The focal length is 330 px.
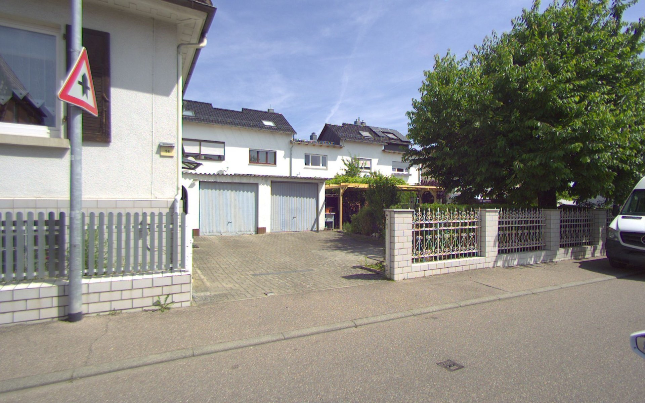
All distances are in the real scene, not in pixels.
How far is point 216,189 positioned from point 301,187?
155 inches

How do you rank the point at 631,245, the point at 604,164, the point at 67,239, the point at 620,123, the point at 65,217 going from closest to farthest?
the point at 65,217, the point at 67,239, the point at 631,245, the point at 620,123, the point at 604,164

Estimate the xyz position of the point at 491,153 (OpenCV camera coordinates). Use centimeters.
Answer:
(496, -145, 985)

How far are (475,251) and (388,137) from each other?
3309 centimetres

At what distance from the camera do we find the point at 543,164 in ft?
29.7

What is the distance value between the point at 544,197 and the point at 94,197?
1357 cm

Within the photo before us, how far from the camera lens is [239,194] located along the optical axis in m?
14.4

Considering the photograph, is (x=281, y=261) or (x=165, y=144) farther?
(x=281, y=261)

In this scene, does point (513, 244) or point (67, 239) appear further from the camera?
point (513, 244)

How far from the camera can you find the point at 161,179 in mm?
5672

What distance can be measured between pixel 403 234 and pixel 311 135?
30.7m

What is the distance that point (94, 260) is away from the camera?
4.76 metres

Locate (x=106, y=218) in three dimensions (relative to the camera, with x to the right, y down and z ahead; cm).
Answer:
(-292, 19, 442)

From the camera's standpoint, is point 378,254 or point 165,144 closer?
point 165,144

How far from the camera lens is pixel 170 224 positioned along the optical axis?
18.1ft

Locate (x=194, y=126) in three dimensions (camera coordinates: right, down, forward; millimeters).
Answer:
(-10324, -5878, 26178)

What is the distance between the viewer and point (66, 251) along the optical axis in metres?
4.86

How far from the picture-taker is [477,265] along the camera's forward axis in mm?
8036

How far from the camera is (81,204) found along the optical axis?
16.6 feet

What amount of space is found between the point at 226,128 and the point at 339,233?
17220 millimetres

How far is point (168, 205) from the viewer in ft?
18.5

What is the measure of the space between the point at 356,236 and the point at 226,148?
58.5ft

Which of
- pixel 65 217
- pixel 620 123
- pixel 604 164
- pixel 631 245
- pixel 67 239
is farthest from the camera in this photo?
pixel 604 164
